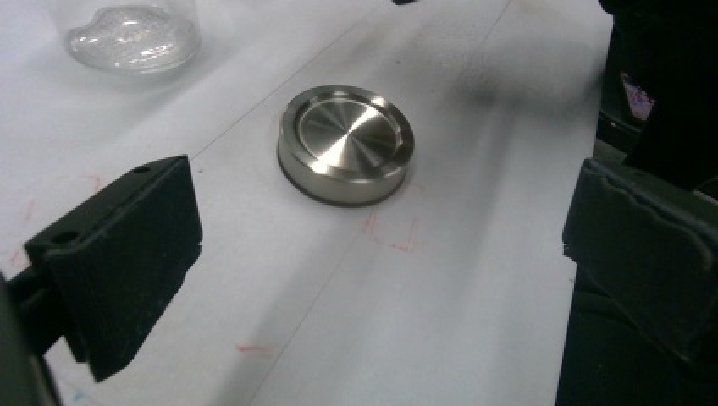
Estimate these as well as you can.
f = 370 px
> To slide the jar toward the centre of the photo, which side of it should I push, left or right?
Left.
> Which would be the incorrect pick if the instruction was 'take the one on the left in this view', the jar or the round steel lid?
The round steel lid.
